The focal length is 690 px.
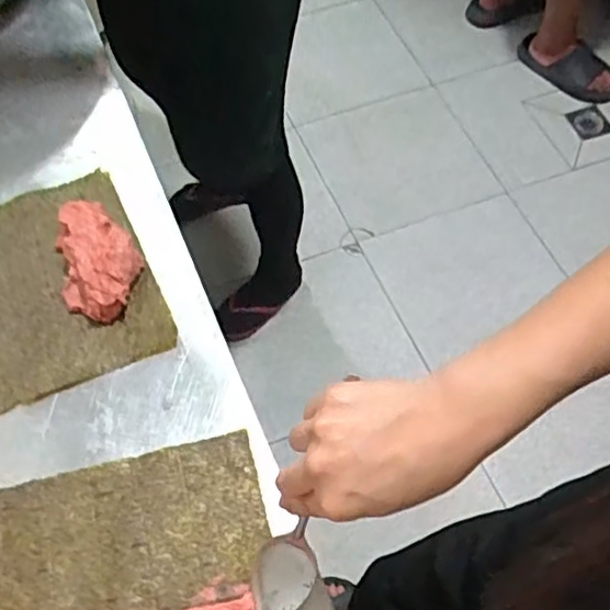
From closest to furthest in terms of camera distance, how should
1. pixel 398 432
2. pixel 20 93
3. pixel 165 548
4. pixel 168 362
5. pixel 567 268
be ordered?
pixel 398 432 → pixel 165 548 → pixel 168 362 → pixel 20 93 → pixel 567 268

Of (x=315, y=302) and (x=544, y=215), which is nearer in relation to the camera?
(x=315, y=302)

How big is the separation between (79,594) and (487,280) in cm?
134.5

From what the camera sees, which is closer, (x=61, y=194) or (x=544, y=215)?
(x=61, y=194)

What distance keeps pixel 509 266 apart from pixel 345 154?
1.670ft

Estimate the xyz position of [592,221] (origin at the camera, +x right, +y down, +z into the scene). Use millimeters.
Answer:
(681, -194, 1678)

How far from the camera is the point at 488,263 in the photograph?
1649 millimetres

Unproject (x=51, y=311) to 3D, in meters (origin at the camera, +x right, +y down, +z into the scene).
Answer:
(-0.209, 0.006, 0.570)

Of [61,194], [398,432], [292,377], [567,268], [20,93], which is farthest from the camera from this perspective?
[567,268]

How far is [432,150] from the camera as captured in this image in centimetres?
182.5

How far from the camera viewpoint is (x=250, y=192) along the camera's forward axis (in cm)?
142.1

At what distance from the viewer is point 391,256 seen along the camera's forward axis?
1.65m

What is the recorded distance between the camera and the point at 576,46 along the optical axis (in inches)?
73.60

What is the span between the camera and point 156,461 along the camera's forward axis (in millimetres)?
496

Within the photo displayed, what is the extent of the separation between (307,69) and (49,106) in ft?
4.29

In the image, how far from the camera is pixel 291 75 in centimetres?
188.8

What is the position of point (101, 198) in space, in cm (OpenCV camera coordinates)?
(-18.6, -9.6, 64.5)

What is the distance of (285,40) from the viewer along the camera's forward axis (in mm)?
1104

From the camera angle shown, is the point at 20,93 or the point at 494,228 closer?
the point at 20,93

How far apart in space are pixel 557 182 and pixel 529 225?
6.14 inches

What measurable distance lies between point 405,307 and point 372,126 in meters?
0.57

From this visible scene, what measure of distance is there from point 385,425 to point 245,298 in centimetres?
130.4

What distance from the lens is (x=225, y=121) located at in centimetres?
127.1
